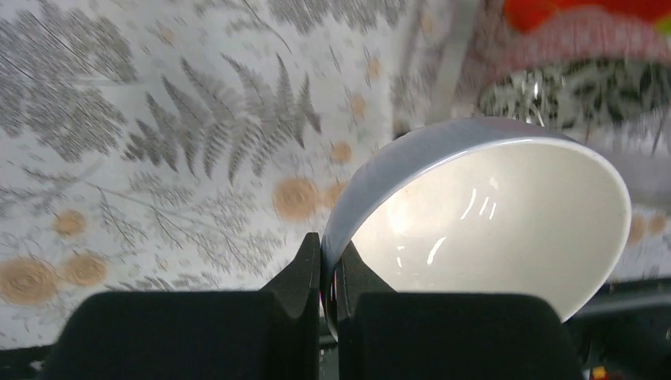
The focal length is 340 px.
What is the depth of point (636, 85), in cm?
23.2
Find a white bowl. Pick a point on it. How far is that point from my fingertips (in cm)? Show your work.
Where the fingertips would meet: pixel (332, 236), depth ≈ 14.9 cm
White bowl: pixel (483, 209), depth ≈ 16.7 cm
Forward = object depth − fingertip depth = 16.7 − 14.9 = 1.8 cm
Right of the fingertips ≈ 7.4 cm
Down from the fingertips ≈ -1.1 cm
Straight-line distance = √(forward² + right² + down²) = √(1.8² + 7.4² + (-1.1)²) = 7.7 cm
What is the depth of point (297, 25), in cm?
27.2
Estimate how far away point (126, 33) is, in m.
0.245
